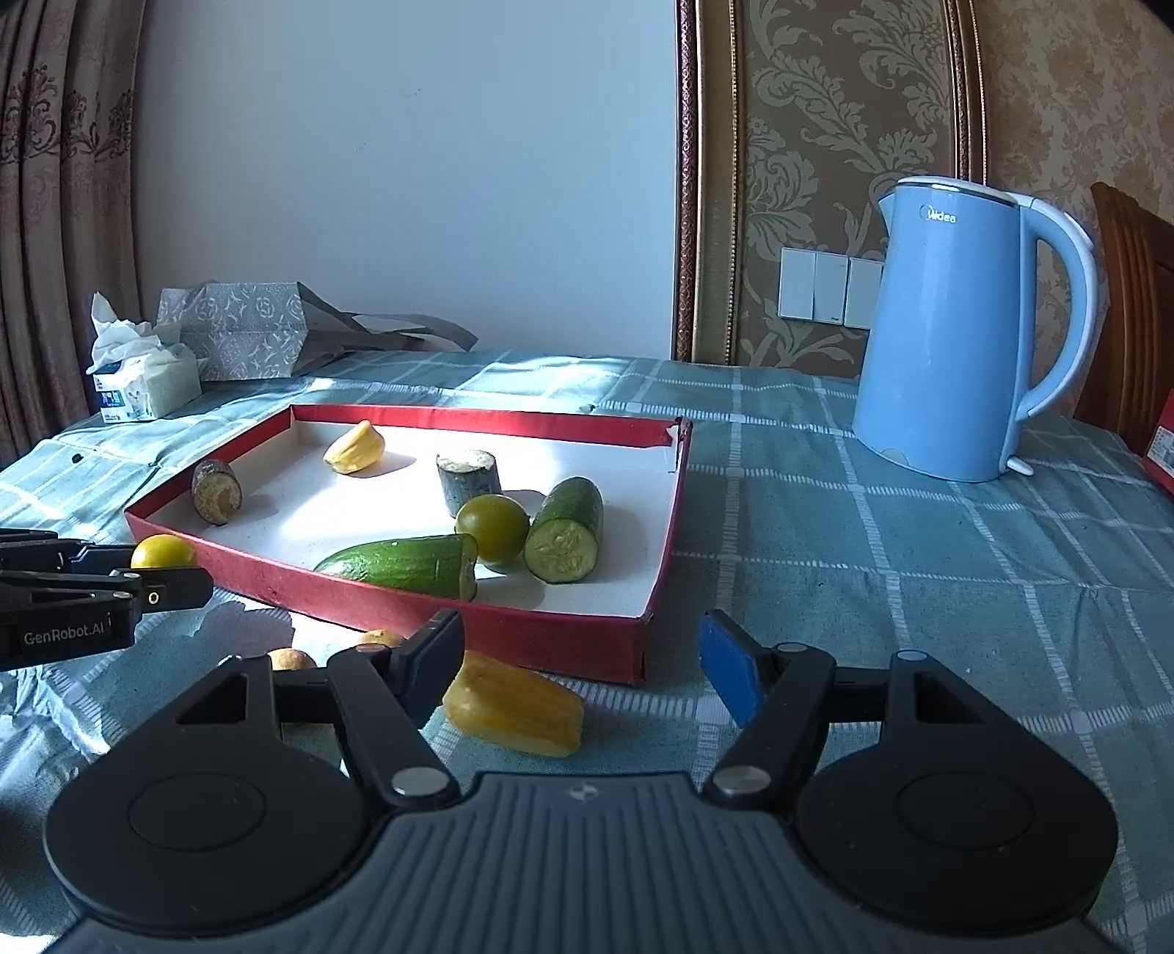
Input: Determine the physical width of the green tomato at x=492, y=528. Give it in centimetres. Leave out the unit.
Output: 3.6
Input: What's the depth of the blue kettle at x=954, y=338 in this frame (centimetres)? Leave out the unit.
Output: 33.1
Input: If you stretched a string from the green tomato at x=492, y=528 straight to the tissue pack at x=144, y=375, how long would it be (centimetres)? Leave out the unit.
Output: 53.4
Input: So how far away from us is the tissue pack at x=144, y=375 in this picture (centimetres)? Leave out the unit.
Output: 47.6
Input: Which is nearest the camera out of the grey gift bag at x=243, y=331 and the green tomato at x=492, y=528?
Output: green tomato
